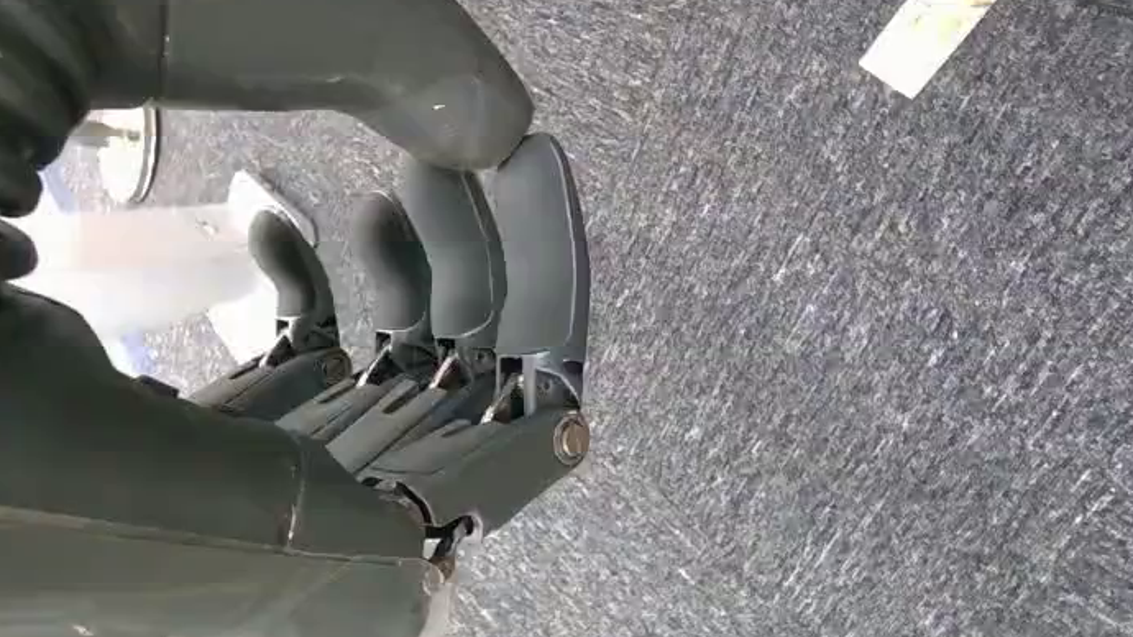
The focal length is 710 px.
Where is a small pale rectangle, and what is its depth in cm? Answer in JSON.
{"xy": [928, 27], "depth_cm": 54.7}
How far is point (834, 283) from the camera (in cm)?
59.9
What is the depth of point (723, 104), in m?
0.66
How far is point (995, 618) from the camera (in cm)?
52.9
